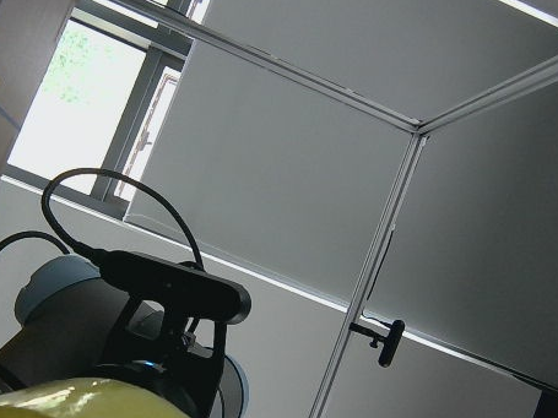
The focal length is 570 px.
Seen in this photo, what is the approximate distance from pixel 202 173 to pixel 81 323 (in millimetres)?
2204

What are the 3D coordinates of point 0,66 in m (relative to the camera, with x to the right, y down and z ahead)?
(-0.519, -0.266, 1.048)

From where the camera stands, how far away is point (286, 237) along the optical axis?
2595 mm

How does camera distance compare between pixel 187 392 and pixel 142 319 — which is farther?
pixel 142 319

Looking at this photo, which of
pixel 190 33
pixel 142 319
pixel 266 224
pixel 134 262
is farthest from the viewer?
pixel 266 224

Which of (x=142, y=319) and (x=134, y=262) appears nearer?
(x=134, y=262)

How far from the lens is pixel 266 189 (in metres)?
2.60

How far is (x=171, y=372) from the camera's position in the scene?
32.8 centimetres

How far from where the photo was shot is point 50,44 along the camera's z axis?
1294mm

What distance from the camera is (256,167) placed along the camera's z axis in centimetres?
259.4

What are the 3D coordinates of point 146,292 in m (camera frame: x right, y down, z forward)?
(-0.075, 0.047, 0.316)

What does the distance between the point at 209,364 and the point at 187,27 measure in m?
1.19

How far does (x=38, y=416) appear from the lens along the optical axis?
14.1 centimetres

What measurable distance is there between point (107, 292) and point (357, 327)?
40.97 inches

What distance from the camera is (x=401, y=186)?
1469mm

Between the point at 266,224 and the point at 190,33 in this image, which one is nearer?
the point at 190,33

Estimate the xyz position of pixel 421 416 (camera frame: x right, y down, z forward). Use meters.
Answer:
(0.646, 0.943, 2.582)

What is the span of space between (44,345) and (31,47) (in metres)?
0.98

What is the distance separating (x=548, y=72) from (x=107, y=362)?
3.218 ft

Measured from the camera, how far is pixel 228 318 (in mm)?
307

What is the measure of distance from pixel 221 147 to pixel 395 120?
1.23 meters

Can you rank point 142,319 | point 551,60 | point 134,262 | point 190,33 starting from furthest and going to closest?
point 190,33 > point 551,60 > point 142,319 > point 134,262

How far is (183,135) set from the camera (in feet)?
8.38
